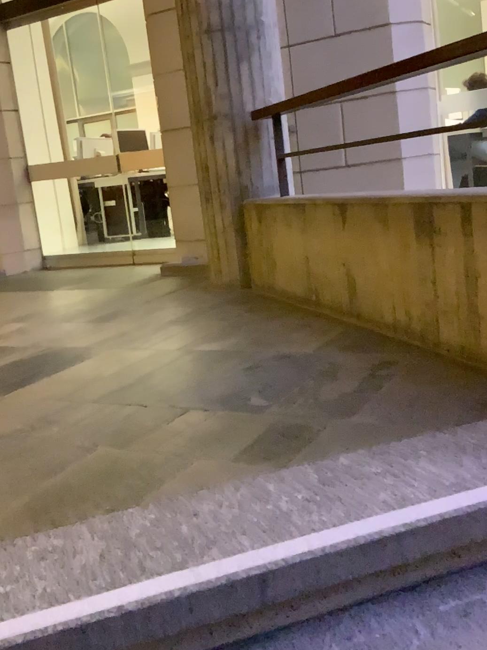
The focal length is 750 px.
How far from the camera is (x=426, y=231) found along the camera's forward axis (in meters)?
2.40

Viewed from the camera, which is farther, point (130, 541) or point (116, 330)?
point (116, 330)

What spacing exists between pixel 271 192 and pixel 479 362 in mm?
1923

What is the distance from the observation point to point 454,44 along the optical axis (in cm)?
212

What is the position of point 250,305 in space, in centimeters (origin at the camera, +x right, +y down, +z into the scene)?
(3, -9, 359)

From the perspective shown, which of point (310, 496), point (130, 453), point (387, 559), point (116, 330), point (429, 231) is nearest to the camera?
point (387, 559)

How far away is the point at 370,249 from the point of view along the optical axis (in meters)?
2.79

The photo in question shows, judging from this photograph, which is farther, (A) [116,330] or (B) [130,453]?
(A) [116,330]

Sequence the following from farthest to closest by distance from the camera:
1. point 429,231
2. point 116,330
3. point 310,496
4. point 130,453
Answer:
point 116,330, point 429,231, point 130,453, point 310,496

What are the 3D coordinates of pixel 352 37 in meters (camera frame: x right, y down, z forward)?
(0.65, -1.70, 4.39)

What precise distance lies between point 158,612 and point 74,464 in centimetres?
66

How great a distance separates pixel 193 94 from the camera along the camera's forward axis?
4.01 meters

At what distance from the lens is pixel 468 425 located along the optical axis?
1.83 metres

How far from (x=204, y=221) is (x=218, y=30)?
1036 millimetres

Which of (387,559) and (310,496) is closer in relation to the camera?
(387,559)

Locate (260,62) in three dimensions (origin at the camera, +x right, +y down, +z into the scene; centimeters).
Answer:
(9, -136, 383)

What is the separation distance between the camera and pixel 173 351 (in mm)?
2876

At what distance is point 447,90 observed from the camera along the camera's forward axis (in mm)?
4894

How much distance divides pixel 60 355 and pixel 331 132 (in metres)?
2.25

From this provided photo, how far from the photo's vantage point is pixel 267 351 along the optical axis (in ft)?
8.93

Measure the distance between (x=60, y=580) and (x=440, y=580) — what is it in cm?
71

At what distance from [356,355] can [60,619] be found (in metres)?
1.54

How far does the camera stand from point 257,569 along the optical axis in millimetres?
1313
